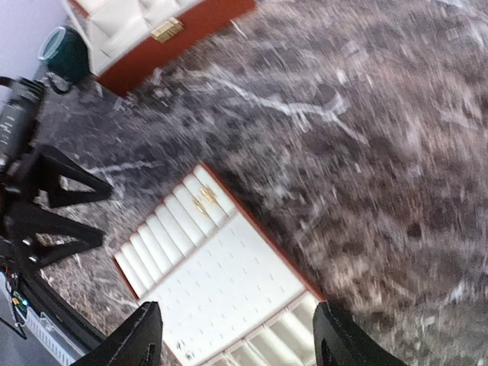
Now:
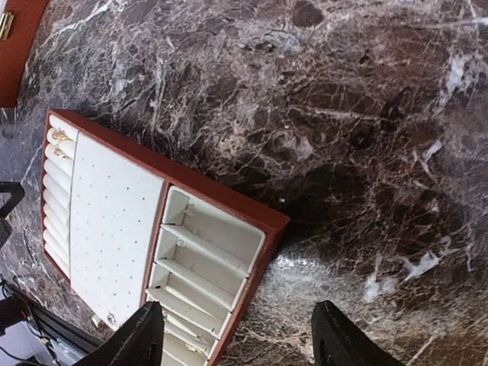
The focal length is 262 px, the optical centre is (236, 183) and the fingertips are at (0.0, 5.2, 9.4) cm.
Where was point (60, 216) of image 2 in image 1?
[167, 250]
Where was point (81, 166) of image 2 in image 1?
[227, 236]
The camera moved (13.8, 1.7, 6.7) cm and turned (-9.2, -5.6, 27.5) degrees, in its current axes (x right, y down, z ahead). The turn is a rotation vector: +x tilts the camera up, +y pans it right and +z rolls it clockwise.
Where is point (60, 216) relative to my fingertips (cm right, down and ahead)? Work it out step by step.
Same point in image 1: (167, 250)
Lens distortion: too large to triangulate
Depth: about 18.9 cm
Right of the camera: about -15.2 cm
Down from the camera: about 2.8 cm
From the fingertips = (right, down, depth) - fingertips = (-15.2, 2.8, 18.9) - (0.0, 5.2, 9.4) = (-15.2, -2.4, 9.5) cm
If I closed now, would that point be between the fingertips? no
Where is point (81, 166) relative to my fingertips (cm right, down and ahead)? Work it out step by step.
Same point in image 1: (227, 236)
Lens distortion: too large to triangulate
Depth: about 16.2 cm
Right of the camera: about -11.0 cm
Down from the camera: about -1.2 cm
From the fingertips = (right, down, depth) - fingertips = (-11.0, -1.2, 16.2) - (0.0, 5.2, 9.4) = (-11.0, -6.4, 6.8) cm
If I closed now, would that point be between the fingertips? no
